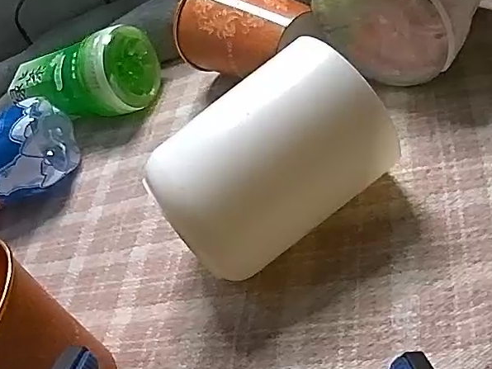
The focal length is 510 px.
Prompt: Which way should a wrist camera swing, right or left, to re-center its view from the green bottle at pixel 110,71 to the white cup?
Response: Right.

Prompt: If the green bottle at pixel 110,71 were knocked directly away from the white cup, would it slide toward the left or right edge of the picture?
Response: Left.

